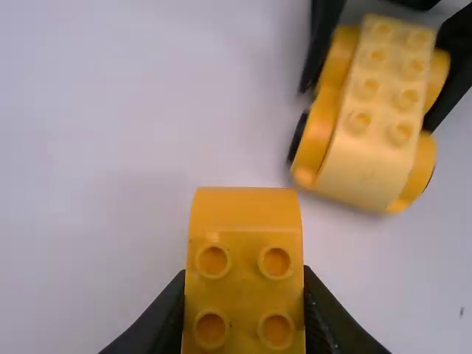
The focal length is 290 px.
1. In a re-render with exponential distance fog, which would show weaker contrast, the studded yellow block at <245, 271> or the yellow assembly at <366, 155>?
the yellow assembly
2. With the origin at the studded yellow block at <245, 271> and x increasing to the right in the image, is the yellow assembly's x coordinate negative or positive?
positive
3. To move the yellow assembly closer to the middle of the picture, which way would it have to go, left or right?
left
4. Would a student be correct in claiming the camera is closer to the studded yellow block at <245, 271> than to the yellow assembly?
yes
